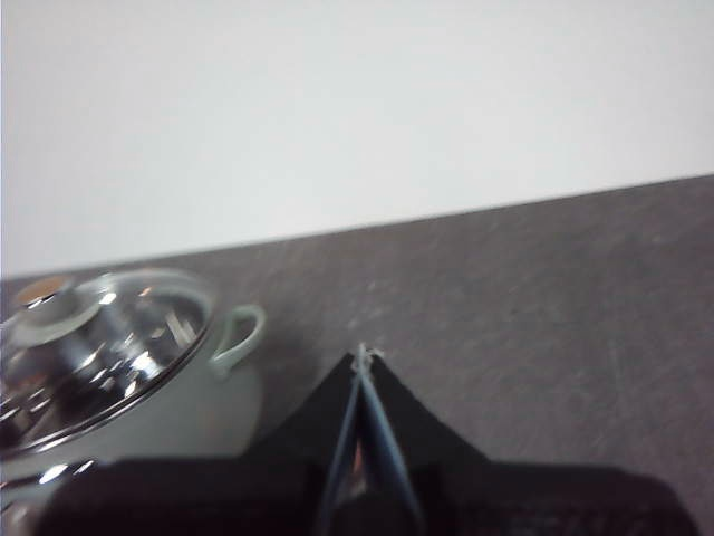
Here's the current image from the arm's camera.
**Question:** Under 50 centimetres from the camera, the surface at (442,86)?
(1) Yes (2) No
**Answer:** 2

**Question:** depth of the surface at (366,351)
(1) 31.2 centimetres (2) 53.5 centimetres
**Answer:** 2

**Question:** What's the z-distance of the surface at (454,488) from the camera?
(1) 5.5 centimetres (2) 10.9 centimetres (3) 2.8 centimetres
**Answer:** 1

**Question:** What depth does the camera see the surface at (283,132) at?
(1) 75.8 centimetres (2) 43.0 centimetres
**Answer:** 1

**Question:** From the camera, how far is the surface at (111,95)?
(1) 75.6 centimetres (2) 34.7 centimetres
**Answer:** 1

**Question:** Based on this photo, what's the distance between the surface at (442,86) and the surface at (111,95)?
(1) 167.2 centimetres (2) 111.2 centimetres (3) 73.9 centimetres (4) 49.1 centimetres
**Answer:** 4

